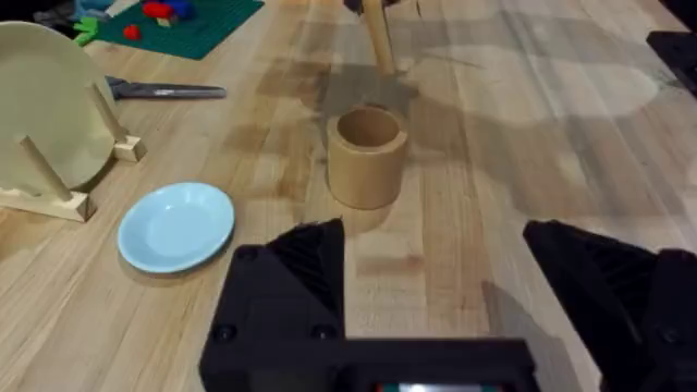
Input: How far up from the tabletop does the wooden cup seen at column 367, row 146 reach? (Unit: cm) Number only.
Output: 5.6
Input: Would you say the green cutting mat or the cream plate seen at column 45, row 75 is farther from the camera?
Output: green cutting mat
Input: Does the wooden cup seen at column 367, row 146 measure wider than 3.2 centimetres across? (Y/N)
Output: Y
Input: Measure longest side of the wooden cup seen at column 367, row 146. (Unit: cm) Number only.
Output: 7.8
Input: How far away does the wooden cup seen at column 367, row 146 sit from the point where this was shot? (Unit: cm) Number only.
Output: 31.2
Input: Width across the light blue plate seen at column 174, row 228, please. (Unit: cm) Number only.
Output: 7.7
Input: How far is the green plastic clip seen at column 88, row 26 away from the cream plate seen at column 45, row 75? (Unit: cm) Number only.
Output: 26.2
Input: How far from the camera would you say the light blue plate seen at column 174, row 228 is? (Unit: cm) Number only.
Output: 28.4
